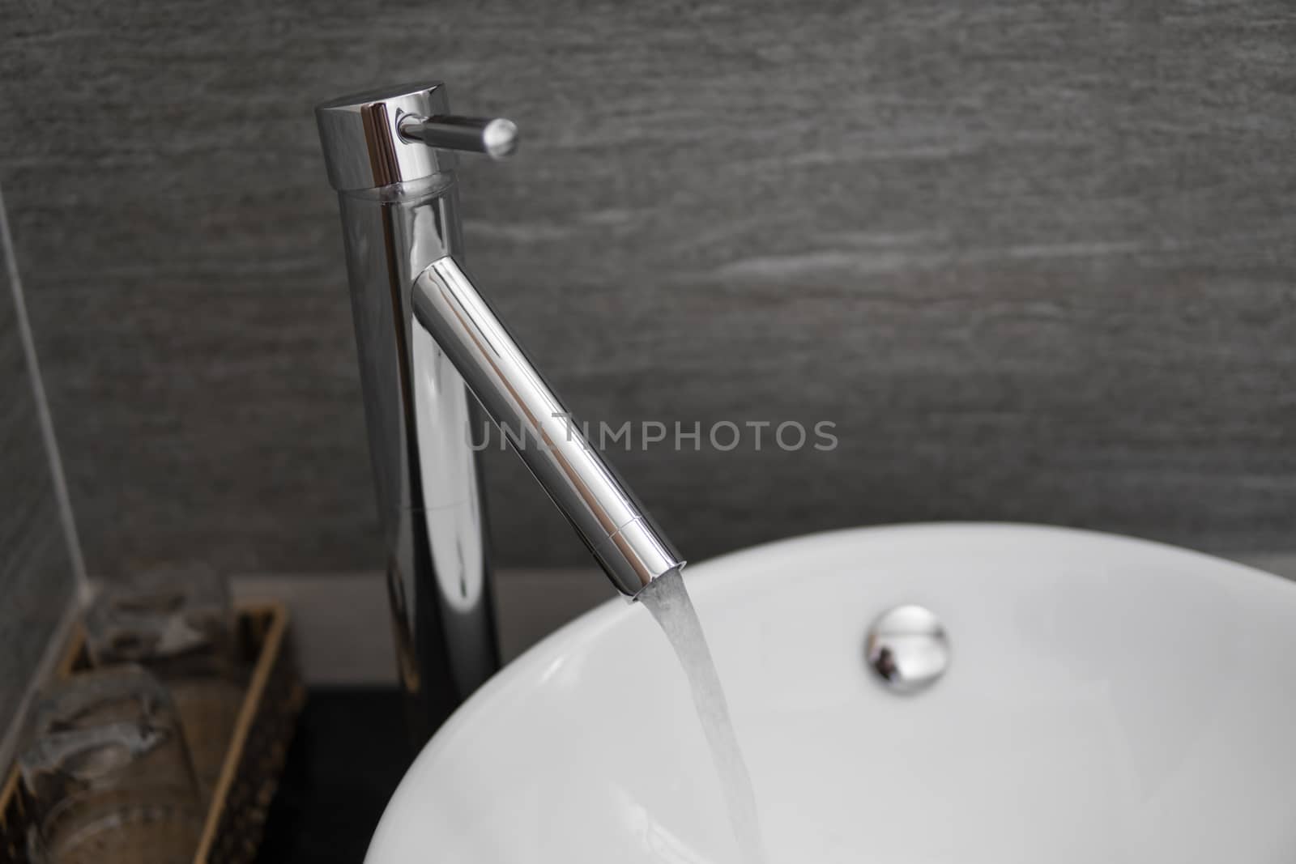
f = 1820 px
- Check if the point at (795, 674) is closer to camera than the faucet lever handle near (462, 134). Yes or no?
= no
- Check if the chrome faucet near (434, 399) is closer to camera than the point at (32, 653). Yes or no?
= yes
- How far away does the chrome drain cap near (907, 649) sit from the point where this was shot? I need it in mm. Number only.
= 769
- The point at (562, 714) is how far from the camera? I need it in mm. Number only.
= 720
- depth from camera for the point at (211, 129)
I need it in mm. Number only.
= 813
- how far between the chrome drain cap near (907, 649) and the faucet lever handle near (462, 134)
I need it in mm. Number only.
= 303
